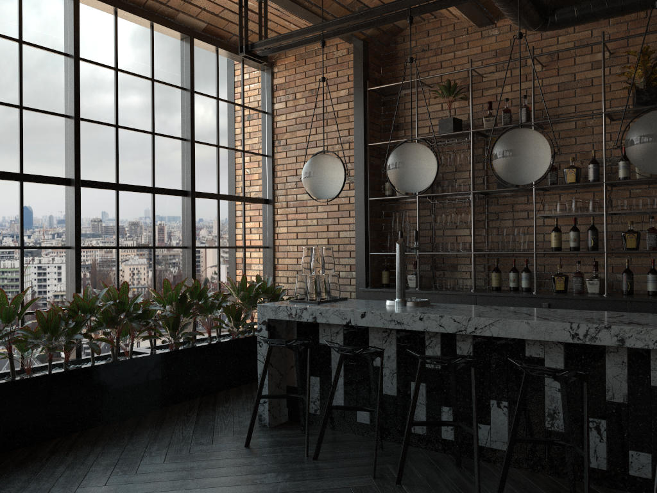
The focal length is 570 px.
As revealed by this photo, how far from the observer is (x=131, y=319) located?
4.58m

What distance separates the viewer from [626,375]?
2.99 meters

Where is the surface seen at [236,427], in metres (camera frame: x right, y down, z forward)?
(-0.68, 1.33, 4.18)

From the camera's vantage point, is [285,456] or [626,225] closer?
[285,456]

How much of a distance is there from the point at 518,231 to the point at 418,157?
186 cm

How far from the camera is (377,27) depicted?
19.4 ft

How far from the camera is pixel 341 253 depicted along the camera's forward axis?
6.11 metres

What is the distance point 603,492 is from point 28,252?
13.8ft

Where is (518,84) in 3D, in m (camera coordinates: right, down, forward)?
(1.81, -1.54, 5.42)

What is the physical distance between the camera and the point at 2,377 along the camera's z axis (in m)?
3.97

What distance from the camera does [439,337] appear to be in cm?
359

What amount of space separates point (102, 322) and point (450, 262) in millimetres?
3333

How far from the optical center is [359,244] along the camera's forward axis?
235 inches

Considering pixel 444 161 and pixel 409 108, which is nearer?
pixel 444 161

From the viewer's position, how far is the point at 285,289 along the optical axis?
6.32 meters

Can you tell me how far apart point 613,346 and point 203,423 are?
2.87 metres

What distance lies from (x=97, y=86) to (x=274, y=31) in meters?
2.14

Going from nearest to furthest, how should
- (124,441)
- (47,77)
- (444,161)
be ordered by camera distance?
(124,441) < (47,77) < (444,161)

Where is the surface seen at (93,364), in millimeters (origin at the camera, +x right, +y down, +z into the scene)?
(-1753, 878, 4241)

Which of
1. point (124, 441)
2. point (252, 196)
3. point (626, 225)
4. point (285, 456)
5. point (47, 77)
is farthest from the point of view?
point (252, 196)

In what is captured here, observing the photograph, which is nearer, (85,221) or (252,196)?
(85,221)

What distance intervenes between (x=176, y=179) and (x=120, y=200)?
0.67 meters

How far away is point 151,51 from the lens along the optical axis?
5354 millimetres
